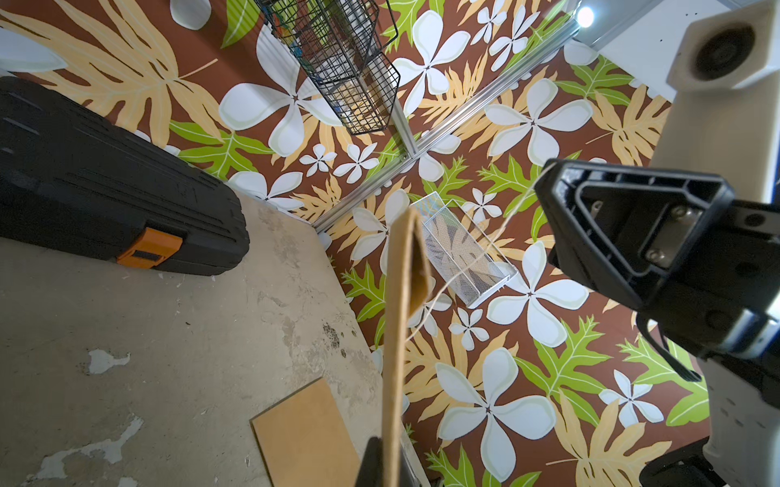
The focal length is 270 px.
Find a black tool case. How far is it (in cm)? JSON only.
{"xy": [90, 186], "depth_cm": 23.9}
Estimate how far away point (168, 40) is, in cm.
37.3
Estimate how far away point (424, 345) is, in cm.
71.8
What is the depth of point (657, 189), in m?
0.13
